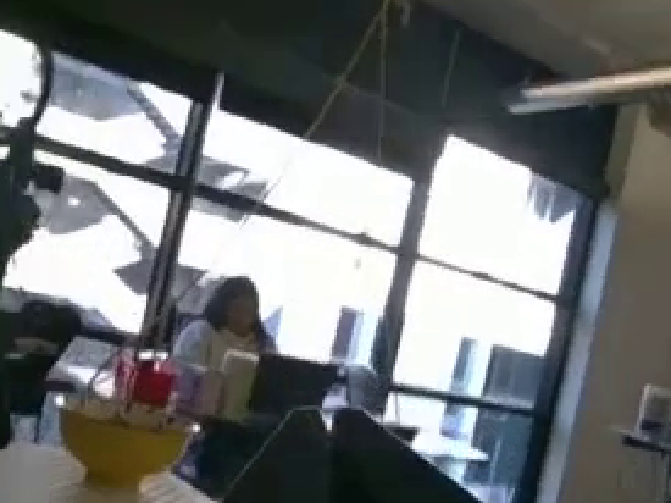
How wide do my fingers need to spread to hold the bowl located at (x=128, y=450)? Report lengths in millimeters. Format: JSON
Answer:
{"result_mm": 56}
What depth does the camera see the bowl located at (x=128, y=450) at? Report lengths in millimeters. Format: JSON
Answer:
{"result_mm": 619}
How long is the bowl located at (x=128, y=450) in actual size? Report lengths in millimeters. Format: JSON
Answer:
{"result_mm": 95}
